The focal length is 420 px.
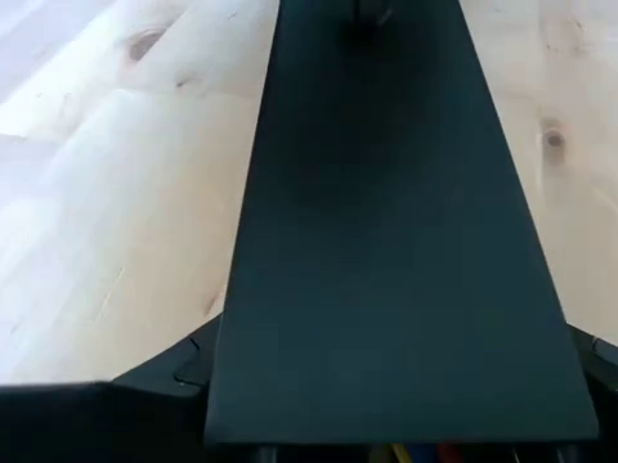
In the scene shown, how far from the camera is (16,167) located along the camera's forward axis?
0.502 ft

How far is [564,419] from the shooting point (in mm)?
53

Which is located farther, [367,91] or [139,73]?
[139,73]

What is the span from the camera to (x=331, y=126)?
0.301 feet

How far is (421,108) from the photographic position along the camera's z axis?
94 mm

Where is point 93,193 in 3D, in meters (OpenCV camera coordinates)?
(-0.070, -0.012, 0.142)

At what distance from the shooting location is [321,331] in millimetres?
64

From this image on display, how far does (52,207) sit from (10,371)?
0.173ft

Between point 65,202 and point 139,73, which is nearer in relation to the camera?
point 65,202

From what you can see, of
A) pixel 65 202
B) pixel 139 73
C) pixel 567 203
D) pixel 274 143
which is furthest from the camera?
pixel 139 73

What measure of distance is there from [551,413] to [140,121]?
0.156 metres

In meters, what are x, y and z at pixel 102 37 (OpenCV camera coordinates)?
(-0.092, -0.087, 0.194)

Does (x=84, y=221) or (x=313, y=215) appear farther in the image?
(x=84, y=221)

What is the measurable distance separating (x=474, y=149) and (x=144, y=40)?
0.534 feet

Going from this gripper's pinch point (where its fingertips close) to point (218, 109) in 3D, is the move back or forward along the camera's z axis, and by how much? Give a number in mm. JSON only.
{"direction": "forward", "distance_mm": 50}

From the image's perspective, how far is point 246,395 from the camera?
0.058 metres

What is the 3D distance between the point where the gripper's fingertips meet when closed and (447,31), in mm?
80

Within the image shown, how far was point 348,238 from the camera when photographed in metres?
0.074

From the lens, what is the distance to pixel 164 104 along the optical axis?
163 mm

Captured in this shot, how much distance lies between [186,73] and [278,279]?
13.3cm

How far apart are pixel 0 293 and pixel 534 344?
137 mm

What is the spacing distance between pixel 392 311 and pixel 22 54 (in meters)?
0.210

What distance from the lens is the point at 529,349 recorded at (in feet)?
0.195

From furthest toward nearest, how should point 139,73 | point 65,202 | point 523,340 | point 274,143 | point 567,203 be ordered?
point 139,73 > point 65,202 > point 567,203 > point 274,143 > point 523,340

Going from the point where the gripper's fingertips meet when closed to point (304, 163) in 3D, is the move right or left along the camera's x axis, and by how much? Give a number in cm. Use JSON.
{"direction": "left", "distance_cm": 2.0}

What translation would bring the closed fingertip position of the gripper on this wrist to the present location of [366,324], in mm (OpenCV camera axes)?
(-10, -6, -44)

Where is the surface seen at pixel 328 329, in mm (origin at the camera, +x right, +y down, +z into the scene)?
(3, 15, 64)
